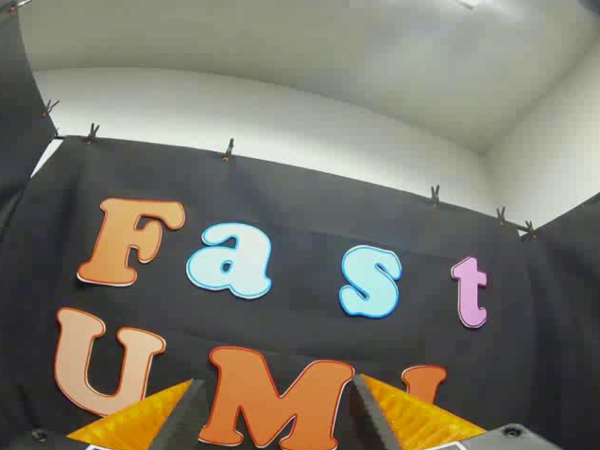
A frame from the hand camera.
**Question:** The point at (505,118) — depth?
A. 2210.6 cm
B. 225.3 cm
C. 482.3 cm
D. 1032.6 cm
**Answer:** B.

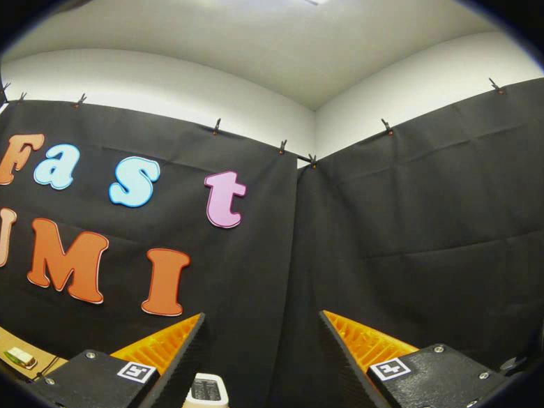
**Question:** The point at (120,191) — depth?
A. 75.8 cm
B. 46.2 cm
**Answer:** A.

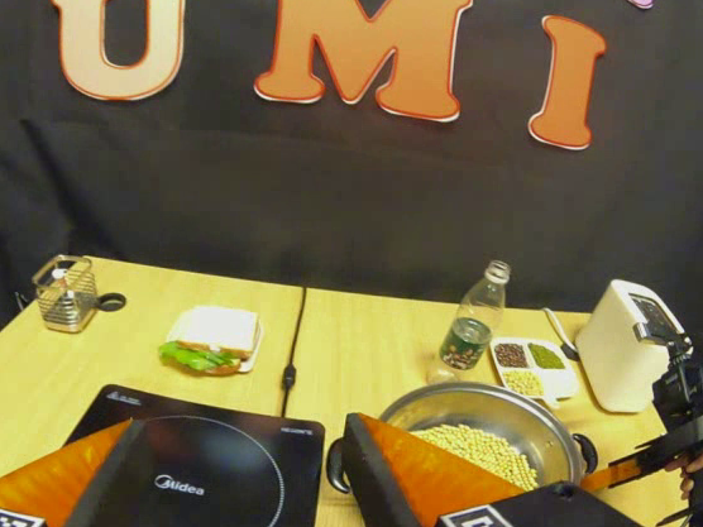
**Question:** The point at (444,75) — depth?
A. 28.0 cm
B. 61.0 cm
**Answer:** B.

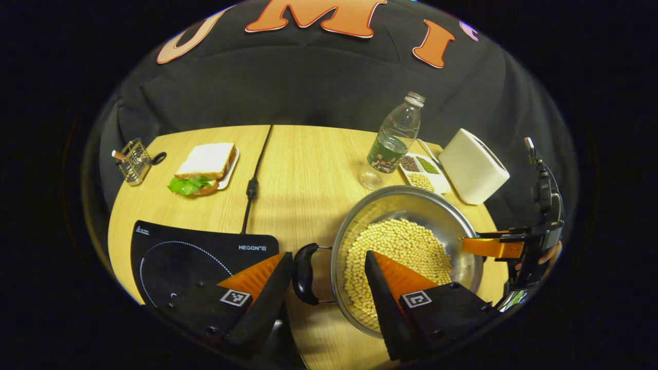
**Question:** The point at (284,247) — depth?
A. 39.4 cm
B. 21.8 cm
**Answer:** B.

